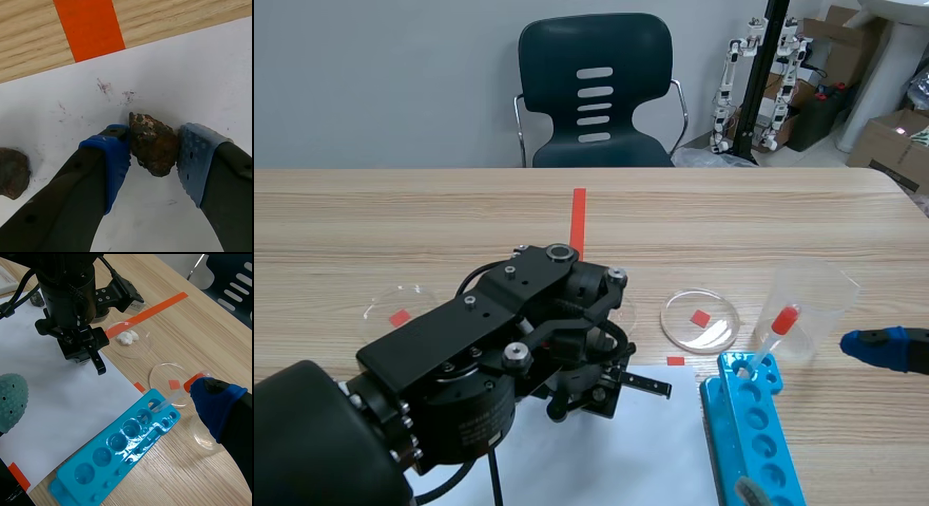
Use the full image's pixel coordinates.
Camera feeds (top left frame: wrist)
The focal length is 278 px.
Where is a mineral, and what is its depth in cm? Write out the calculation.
Location: (151, 143)
Endpoints: (129, 144), (178, 144)
Apparent size = 178 − 129 = 49 px
Physical size ≈ 2.0 cm
Depth = focal length × physical size ÷ apparent size = 278 × 2.0 ÷ 49 = 11.3 cm
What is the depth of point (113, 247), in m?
0.14
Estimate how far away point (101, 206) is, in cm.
11.7
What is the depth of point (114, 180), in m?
0.12
